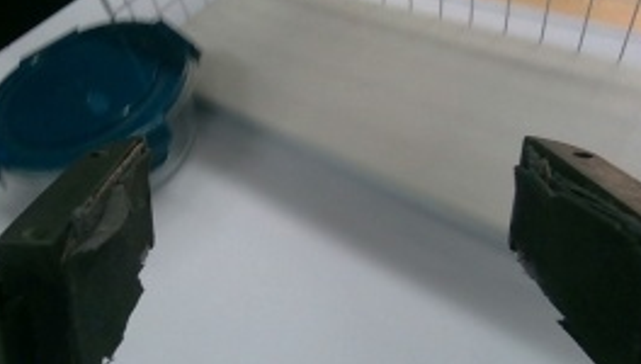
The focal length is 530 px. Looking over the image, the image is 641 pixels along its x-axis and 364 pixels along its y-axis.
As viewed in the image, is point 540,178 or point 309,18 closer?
point 540,178

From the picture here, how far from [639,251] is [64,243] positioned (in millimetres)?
74

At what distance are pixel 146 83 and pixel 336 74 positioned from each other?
13.4 cm

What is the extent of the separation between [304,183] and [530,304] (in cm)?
14.7

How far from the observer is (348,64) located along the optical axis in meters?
0.385

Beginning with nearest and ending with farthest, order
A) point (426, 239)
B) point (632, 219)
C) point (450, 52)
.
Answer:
1. point (632, 219)
2. point (426, 239)
3. point (450, 52)

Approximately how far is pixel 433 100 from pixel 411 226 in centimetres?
9.1

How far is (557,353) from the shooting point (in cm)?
26.0

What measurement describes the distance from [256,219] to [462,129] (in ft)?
0.459

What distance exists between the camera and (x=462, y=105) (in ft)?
1.124

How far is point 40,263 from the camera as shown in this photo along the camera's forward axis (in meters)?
0.064

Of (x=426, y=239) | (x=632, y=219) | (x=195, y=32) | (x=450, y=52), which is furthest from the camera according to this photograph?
(x=195, y=32)

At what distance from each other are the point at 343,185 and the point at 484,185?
0.278 ft

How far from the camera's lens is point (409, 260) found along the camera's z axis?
30.0 centimetres

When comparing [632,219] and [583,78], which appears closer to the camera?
[632,219]

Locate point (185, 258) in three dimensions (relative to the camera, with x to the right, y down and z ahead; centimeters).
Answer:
(-8.3, 4.7, 32.4)

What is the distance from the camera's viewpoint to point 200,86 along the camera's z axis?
400mm

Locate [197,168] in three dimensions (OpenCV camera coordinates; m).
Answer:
(-0.086, -0.010, 0.366)

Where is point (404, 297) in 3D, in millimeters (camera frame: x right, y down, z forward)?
(44, 60, 288)

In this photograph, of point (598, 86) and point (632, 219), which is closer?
point (632, 219)

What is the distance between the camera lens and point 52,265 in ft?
0.212

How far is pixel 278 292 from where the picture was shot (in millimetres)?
301

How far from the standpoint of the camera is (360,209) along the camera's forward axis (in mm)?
325
